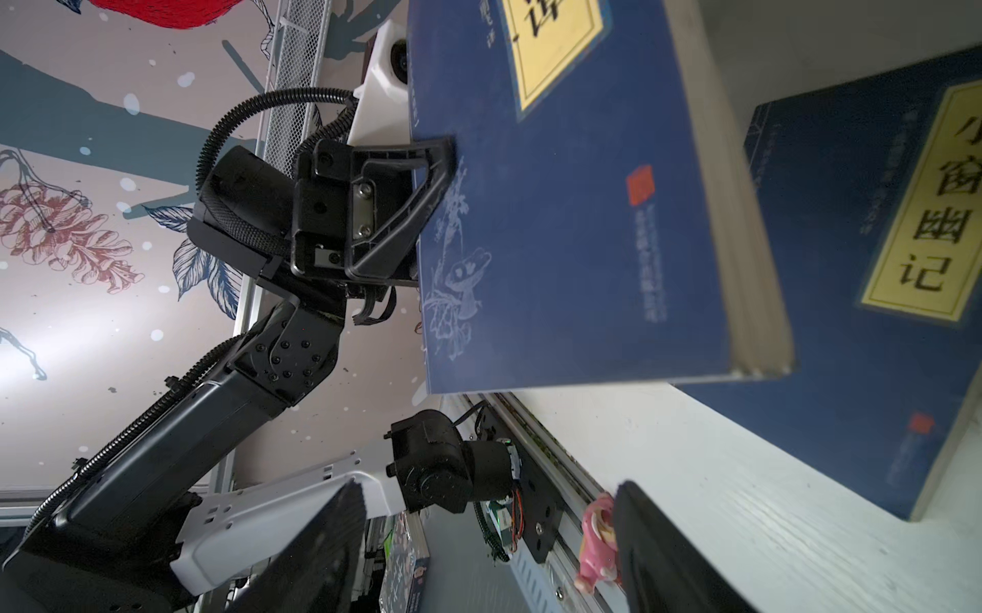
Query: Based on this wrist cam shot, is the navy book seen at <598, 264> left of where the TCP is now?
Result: no
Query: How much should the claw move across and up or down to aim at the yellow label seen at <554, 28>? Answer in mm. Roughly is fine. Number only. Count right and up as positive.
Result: +19, +107
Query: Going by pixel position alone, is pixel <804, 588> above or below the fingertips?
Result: below
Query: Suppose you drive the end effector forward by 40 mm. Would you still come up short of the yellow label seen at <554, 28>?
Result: yes
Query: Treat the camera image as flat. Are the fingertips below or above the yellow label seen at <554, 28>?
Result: below
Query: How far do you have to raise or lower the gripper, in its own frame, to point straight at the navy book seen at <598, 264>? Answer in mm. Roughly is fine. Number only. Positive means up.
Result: +59
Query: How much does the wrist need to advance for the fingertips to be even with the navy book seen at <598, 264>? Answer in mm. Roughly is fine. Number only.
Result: 12
